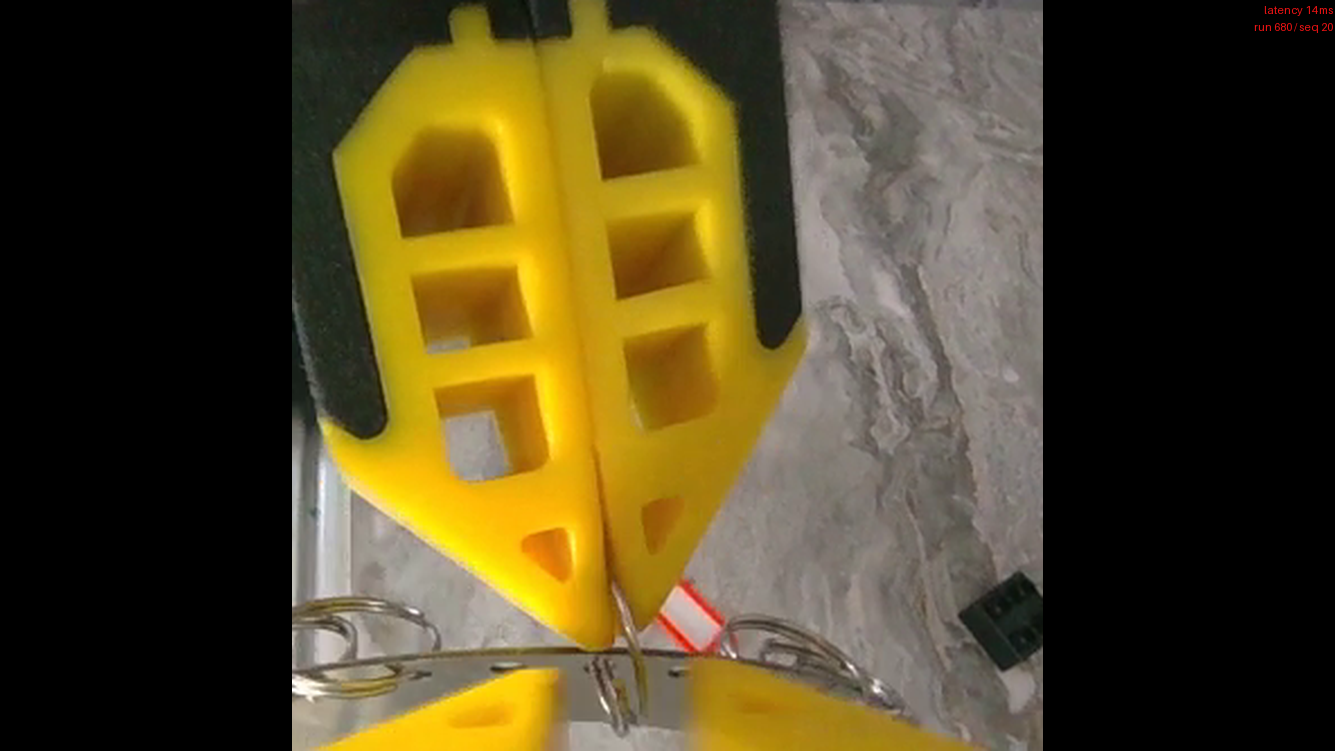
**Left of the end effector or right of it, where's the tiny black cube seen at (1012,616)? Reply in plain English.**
I'd say right.

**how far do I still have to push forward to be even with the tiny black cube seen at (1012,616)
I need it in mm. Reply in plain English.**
About 241 mm, forward only.

